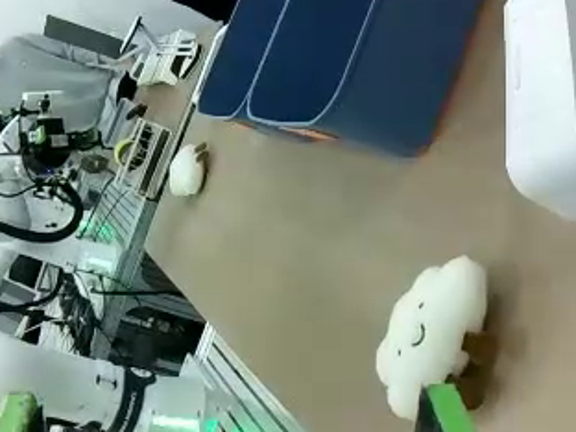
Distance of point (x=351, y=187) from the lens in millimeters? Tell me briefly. Roughly 619 millimeters from the viewpoint.
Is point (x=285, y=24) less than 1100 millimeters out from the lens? Yes.
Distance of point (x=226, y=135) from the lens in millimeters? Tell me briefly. I'd estimate 1018 millimeters.
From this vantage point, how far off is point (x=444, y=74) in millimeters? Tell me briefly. About 507 millimeters.
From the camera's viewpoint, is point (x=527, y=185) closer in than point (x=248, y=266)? Yes.
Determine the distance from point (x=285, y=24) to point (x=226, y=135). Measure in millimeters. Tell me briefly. My estimate is 387 millimeters.
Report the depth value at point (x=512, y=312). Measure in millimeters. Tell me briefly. Somewhere near 387 millimeters.
